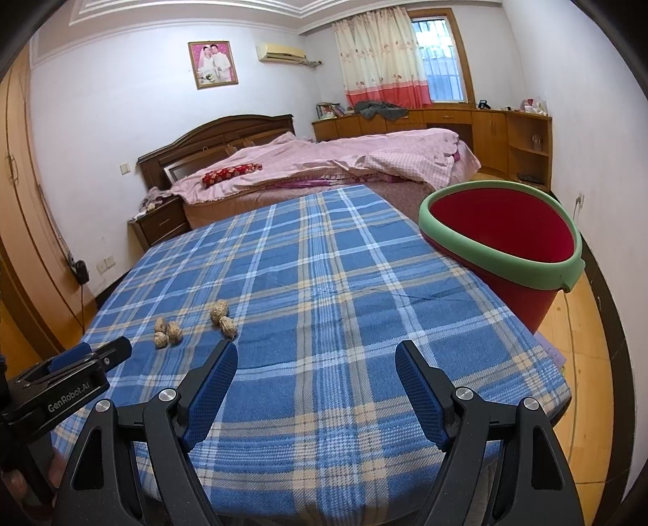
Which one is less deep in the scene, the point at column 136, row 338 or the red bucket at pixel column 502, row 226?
The point at column 136, row 338.

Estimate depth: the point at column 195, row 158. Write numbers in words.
One thousand nine hundred sixty-eight millimetres.

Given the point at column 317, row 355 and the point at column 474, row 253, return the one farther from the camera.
The point at column 474, row 253.

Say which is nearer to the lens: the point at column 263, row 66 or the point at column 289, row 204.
The point at column 289, row 204.

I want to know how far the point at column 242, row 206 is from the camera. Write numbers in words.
One thousand three hundred twenty-seven millimetres.

